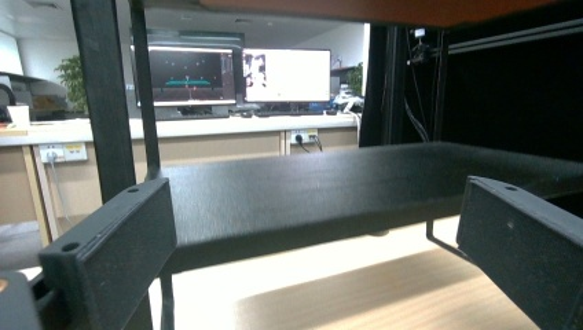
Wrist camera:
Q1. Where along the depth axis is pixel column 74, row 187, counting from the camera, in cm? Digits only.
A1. 129.5

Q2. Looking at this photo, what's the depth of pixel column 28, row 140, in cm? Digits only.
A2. 118.9

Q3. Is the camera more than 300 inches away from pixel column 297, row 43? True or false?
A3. False

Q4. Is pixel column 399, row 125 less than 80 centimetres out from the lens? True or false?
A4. False

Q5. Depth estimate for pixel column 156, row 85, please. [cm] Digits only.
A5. 164.0

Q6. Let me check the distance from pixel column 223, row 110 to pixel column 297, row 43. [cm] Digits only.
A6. 364.3

